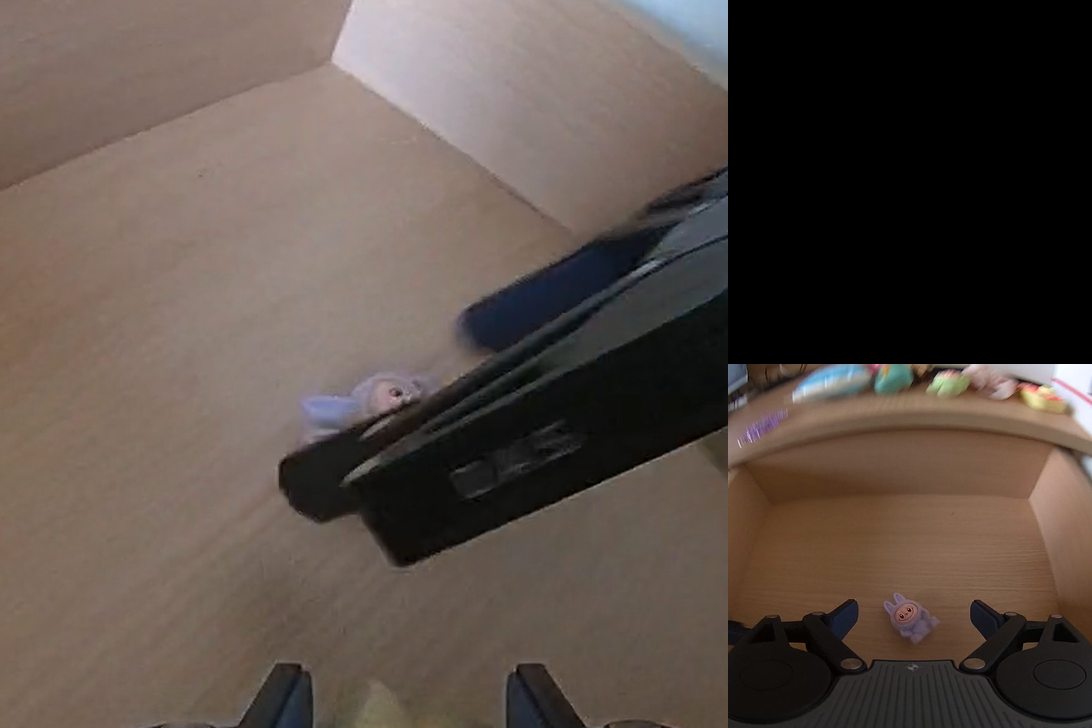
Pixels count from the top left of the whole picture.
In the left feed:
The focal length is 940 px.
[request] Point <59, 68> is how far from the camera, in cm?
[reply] Depth: 27.5 centimeters.
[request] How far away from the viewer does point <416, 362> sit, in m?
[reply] Looks like 0.297 meters.
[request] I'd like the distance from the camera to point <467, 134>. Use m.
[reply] I'd estimate 0.384 meters.
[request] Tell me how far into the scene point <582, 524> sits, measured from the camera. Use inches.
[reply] Maybe 10.7 inches.
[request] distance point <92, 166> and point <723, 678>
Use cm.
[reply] Around 25.5 centimeters, point to point.
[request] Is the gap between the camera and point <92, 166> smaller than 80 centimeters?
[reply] yes
